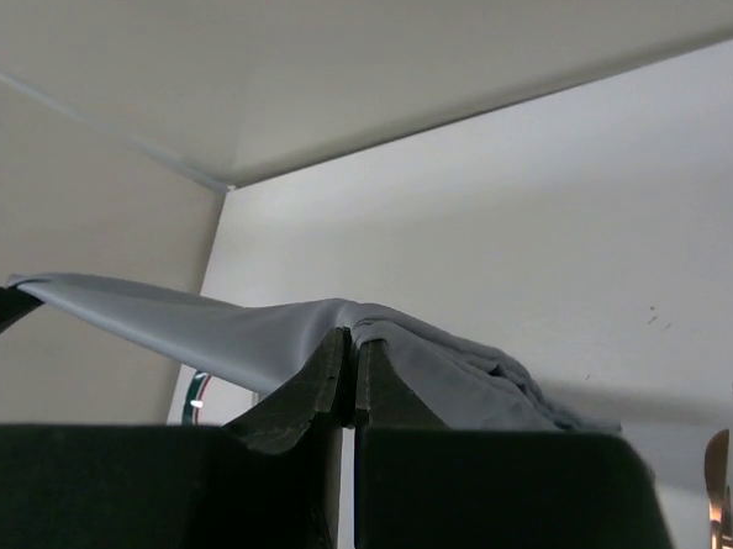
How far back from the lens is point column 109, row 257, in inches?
34.7in
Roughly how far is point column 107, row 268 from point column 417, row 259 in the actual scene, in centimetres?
58.2cm
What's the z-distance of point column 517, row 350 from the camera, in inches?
20.4in
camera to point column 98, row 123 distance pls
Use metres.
0.861m
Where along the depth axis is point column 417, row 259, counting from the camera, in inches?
25.6in
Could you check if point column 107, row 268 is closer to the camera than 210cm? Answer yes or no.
yes
